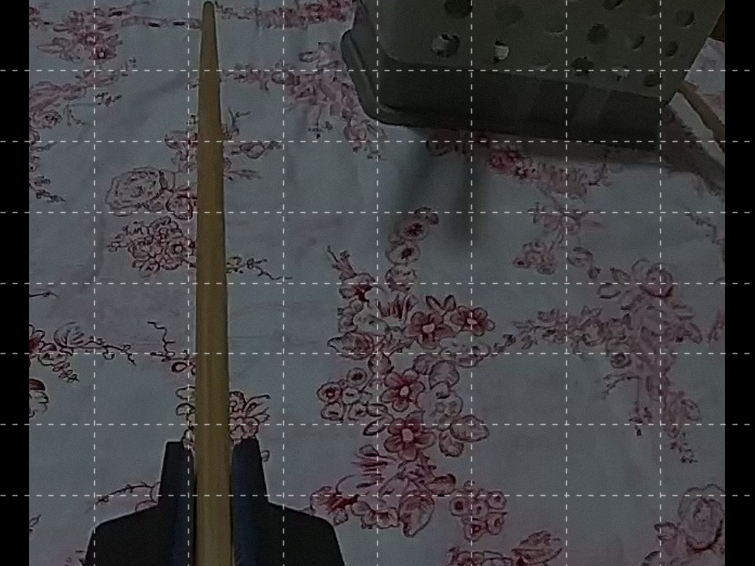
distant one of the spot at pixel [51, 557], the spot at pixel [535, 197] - the spot at pixel [535, 197]
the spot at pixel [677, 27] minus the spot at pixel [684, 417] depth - 0.05 m
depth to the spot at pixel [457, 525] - 0.14 m
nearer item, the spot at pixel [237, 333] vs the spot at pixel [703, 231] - the spot at pixel [237, 333]
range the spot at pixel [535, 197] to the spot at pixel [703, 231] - 0.08 m
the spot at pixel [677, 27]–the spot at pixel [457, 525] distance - 0.19 m
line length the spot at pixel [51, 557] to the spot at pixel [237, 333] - 0.07 m
